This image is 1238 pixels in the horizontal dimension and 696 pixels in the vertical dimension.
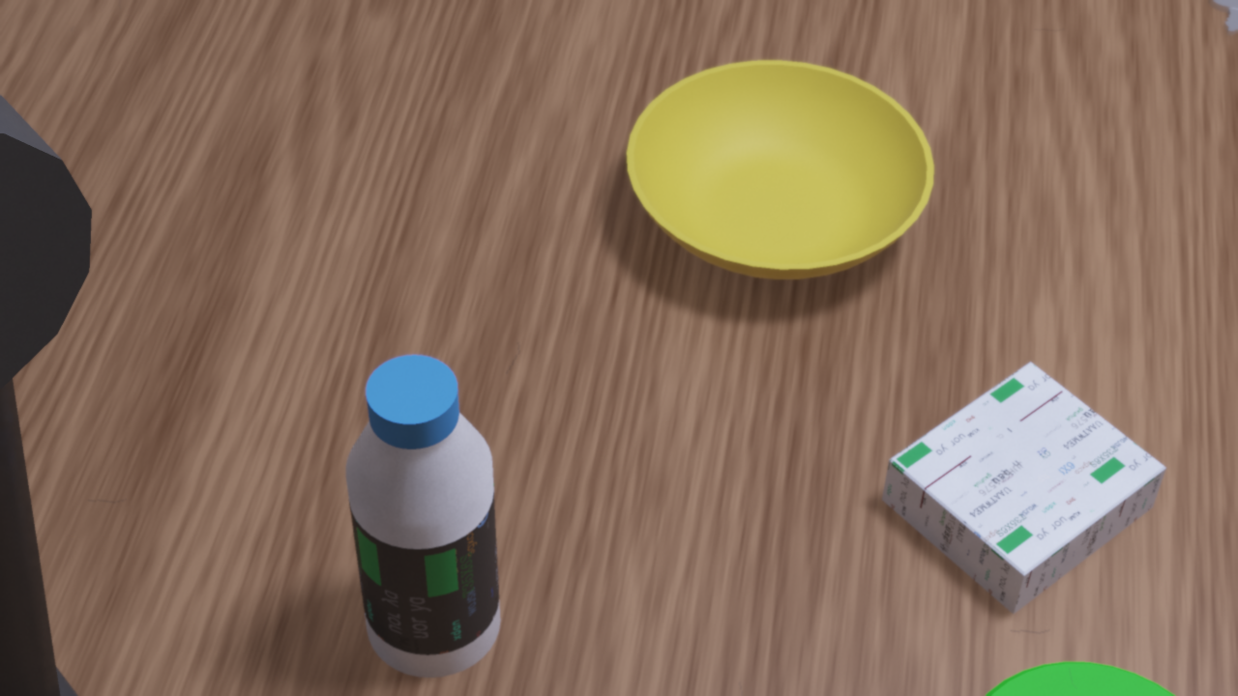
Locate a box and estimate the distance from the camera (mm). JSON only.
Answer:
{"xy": [1021, 485], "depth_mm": 776}

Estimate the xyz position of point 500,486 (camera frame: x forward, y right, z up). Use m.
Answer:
(0.806, -0.047, -0.055)

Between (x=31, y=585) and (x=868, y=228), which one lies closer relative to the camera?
(x=31, y=585)

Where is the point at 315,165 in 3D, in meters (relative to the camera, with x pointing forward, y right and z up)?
(0.930, -0.139, 0.084)

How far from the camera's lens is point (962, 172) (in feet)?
3.061

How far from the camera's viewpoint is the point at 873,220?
89.8cm

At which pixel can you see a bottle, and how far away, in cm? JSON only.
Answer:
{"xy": [424, 522], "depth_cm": 67.7}

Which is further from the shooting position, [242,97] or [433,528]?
[242,97]

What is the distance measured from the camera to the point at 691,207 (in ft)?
2.977

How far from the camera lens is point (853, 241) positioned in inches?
35.15

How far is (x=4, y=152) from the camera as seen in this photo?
410 mm

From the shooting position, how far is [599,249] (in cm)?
89.6

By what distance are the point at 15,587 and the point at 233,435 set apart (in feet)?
1.002

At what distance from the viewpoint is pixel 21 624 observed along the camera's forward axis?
52.8cm

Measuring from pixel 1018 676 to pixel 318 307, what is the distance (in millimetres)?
375

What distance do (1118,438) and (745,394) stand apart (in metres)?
0.152

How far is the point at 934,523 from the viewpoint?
2.562 ft

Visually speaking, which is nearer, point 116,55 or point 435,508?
point 435,508

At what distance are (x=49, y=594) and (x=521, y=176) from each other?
0.952 feet
